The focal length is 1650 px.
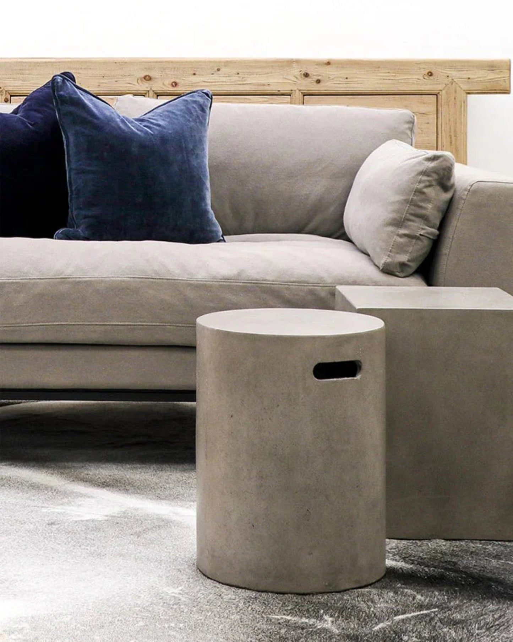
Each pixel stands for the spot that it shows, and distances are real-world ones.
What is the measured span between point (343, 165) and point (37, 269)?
1.58 m

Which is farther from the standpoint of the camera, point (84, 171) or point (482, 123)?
point (482, 123)

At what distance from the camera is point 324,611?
249 cm

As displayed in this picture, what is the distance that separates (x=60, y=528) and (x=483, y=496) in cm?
81

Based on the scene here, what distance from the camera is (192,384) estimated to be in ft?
12.9

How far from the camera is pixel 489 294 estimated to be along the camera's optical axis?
346 cm

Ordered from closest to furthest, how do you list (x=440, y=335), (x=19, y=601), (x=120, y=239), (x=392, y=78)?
1. (x=19, y=601)
2. (x=440, y=335)
3. (x=120, y=239)
4. (x=392, y=78)

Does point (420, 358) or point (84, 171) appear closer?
point (420, 358)

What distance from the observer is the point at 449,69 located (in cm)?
779

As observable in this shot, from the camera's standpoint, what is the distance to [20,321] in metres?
3.92

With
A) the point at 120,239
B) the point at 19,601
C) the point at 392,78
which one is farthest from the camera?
the point at 392,78

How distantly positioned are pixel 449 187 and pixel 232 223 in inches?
55.5

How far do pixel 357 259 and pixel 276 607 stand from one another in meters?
1.81

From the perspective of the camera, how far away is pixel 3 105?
5.51 metres

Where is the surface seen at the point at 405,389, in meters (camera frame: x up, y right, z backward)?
(-0.13, 0.28, -3.07)

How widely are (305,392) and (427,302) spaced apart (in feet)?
2.25

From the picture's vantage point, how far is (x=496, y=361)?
308 centimetres

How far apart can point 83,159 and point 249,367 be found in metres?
2.09

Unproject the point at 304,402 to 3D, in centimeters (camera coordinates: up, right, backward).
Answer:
(-13, 8, -259)

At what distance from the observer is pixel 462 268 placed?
156 inches

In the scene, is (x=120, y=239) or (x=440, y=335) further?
(x=120, y=239)

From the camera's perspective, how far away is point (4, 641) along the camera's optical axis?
2.30 m

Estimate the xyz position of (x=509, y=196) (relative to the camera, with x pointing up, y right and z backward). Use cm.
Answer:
(29, 59, -386)
